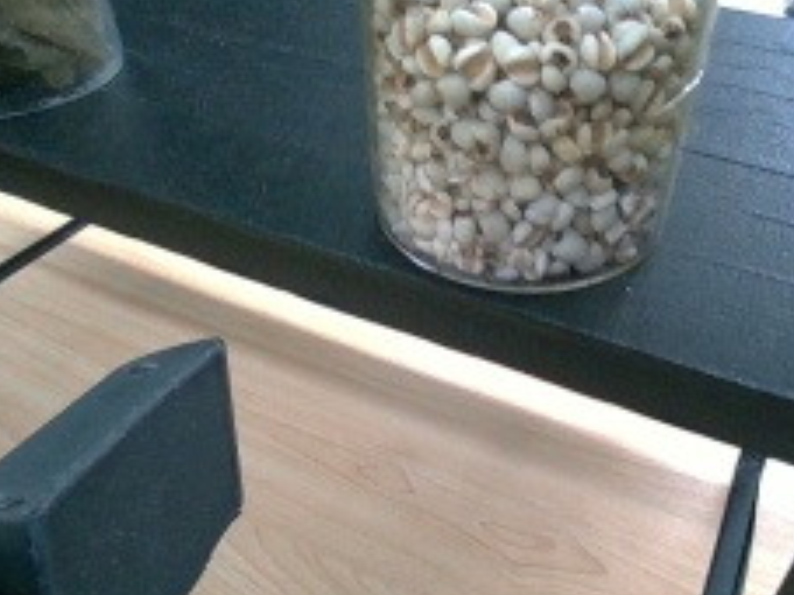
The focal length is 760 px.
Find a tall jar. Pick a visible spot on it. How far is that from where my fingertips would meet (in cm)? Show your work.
Where the fingertips would meet: pixel (565, 372), depth ≈ 11.2 cm
Tall jar: pixel (540, 12), depth ≈ 12.0 cm
Ahead = object depth - fingertip depth = 12.0 - 11.2 = 0.8 cm
Right of the fingertips ≈ -0.3 cm
Down from the fingertips ≈ -5.6 cm
Straight-line distance = √(ahead² + right² + down²) = √(0.8² + (-0.3)² + (-5.6)²) = 5.7 cm
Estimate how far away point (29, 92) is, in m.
0.191
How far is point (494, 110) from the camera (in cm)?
12.6
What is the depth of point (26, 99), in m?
0.191
